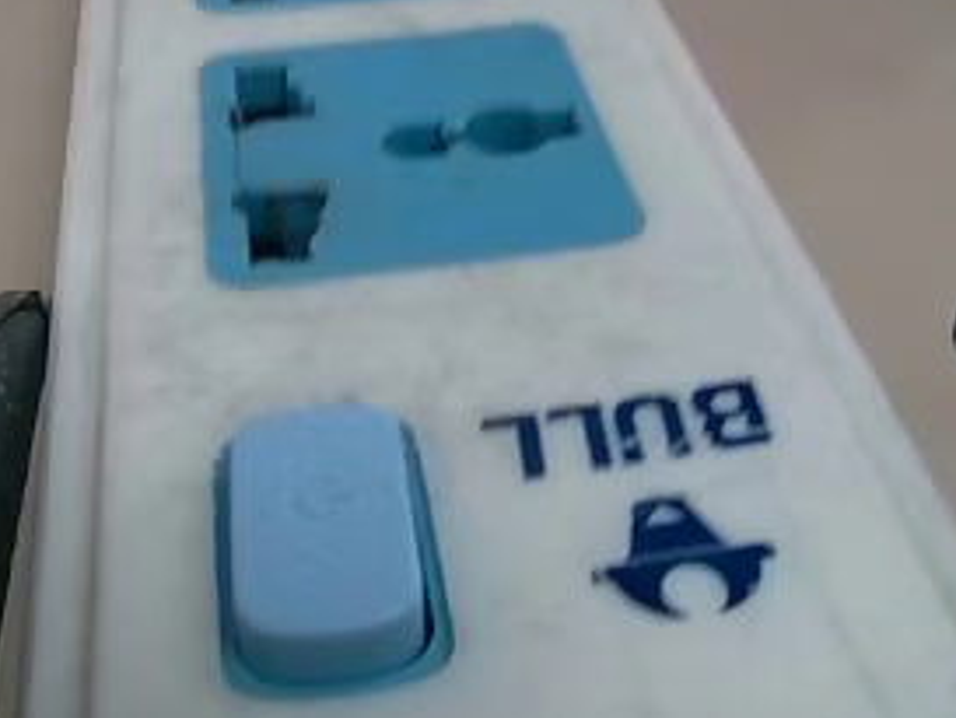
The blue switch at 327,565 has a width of 1.3 centimeters.
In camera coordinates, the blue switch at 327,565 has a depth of 7.9 centimeters.
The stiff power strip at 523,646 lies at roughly 7.9 centimeters from the camera.
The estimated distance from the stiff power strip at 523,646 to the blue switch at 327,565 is 1.2 centimeters.
